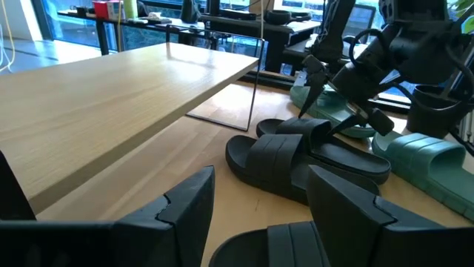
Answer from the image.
How far must the jaws travel forward to reach the level of the black slide at 335,152, in inches? No need to be exact. Digits only.

11

Q: lateral offset of the black slide at 335,152 from the end effector's fingertips. Give it in inches. No need to be exact. Digits only. Count right as positive.

+6

I want to know the distance between the gripper fingertips and the green slide at 425,158. Give it in inches. No need to be exact. Digits only.

16

